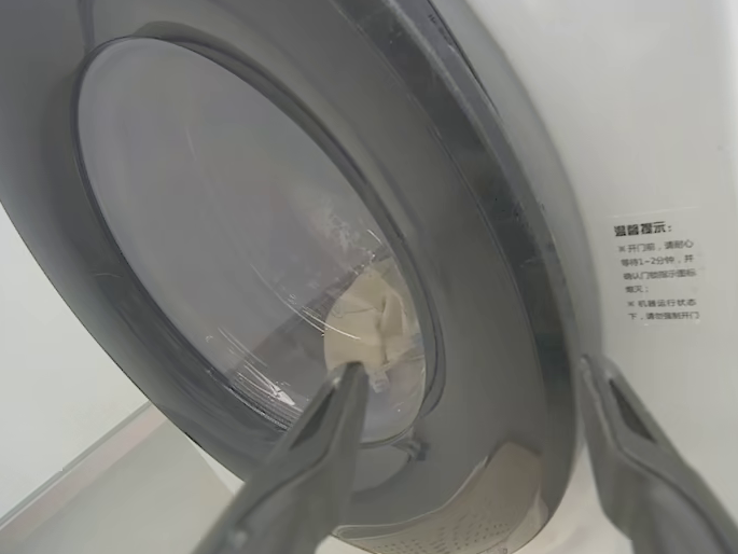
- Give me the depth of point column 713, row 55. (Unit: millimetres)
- 149 millimetres.
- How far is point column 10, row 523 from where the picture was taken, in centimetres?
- 114.4 centimetres.
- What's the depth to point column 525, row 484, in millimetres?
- 248 millimetres.
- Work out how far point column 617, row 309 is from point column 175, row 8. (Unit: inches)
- 8.5 inches.
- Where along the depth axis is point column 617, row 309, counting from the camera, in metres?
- 0.214 metres.
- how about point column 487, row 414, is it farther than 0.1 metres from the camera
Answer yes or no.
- Yes.
